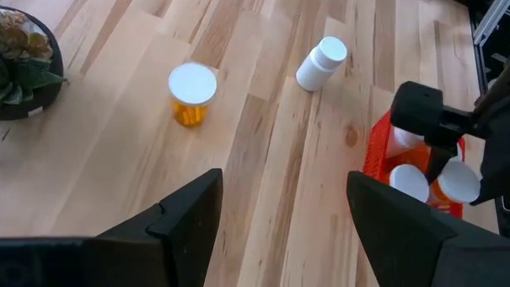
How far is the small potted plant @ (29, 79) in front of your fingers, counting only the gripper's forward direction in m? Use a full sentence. The forward offset of the small potted plant @ (29, 79) from the gripper's fingertips along the approach axis is 0.122 m.
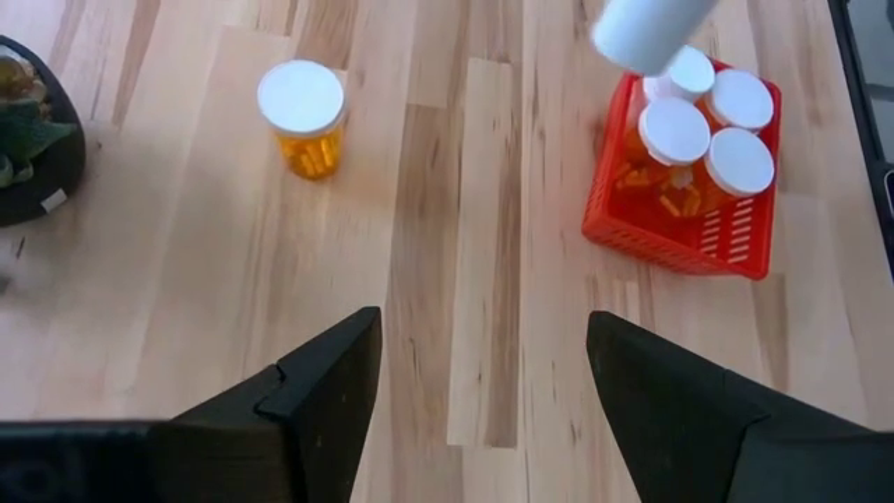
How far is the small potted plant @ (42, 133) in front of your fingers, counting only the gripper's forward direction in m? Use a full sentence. The forward offset of the small potted plant @ (42, 133) from the gripper's fingertips along the approach axis is 0.110 m.
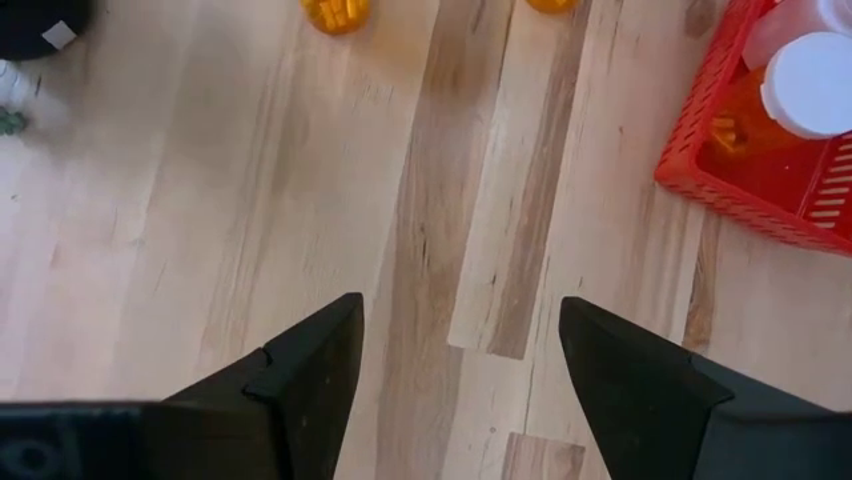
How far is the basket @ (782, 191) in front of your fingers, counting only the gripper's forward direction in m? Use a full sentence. The forward offset of the basket @ (782, 191) from the gripper's fingertips along the approach axis is 0.144 m.
